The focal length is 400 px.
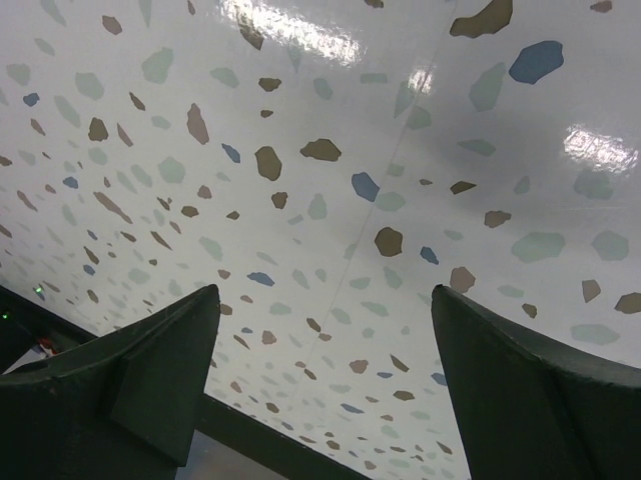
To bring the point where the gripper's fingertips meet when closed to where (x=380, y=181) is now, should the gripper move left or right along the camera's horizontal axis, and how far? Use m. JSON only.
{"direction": "right", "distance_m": 0.025}

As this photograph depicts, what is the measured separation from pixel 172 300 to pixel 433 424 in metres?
0.225

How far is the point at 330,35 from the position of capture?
14.5 centimetres

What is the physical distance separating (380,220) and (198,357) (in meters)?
0.105

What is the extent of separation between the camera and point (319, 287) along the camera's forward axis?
0.240 metres

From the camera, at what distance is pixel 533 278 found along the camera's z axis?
0.587 ft

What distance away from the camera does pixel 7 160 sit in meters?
0.279

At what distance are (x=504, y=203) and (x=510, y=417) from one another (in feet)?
0.327

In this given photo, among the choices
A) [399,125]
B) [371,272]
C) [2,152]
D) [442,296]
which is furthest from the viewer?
[2,152]

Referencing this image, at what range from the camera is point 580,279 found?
6.70 inches

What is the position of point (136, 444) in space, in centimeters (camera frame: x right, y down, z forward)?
(-4.1, 4.3, 8.4)

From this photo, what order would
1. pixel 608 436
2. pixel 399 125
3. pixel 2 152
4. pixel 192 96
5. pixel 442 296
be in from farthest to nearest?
pixel 2 152
pixel 192 96
pixel 399 125
pixel 442 296
pixel 608 436

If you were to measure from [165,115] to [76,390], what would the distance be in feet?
0.546

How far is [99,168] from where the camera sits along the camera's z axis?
24.6 cm

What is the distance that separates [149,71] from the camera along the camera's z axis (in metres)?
0.185

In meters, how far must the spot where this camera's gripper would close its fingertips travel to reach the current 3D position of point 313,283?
0.091

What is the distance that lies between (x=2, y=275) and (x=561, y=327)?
535mm

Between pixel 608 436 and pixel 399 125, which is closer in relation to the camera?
pixel 608 436

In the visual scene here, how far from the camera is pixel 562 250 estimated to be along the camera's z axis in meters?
0.165

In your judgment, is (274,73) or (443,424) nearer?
(274,73)

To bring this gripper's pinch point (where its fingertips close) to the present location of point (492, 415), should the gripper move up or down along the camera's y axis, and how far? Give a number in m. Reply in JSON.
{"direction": "down", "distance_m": 0.023}

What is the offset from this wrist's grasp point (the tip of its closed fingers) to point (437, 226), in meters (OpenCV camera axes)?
(0.051, -0.027, 0.031)

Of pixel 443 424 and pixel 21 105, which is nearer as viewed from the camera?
pixel 21 105

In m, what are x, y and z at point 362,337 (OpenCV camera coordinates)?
(0.022, 0.059, 0.256)

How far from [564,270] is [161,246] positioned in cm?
24.4

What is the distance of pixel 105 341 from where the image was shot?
90 millimetres

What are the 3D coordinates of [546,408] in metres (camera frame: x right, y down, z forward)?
(0.039, 0.029, 0.071)
